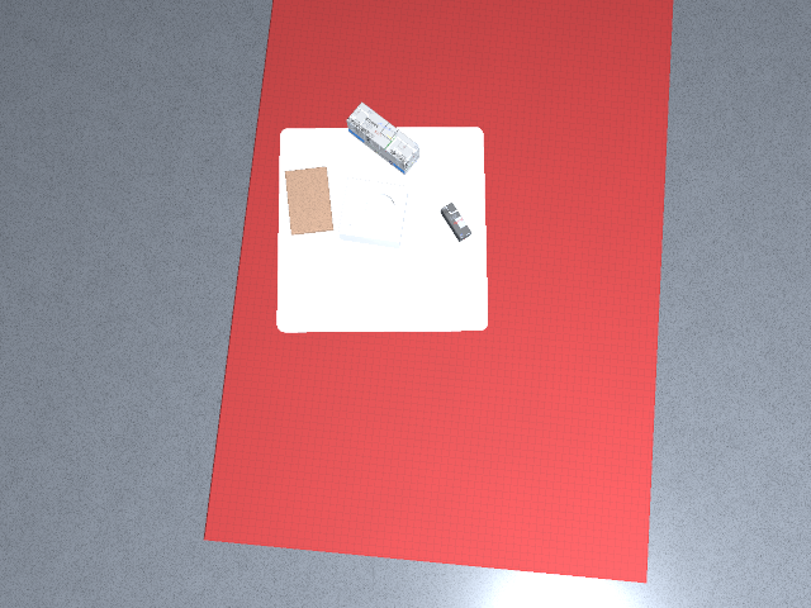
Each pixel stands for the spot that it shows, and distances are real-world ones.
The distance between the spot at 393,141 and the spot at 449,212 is 0.123 m.
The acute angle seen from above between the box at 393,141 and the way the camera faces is 52°.
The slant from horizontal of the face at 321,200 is 0°.
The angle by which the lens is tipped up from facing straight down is 8°.
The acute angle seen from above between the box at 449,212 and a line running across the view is 58°.
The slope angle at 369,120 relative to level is 0°.
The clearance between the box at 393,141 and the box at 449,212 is 0.074 m.
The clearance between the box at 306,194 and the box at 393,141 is 0.061 m.
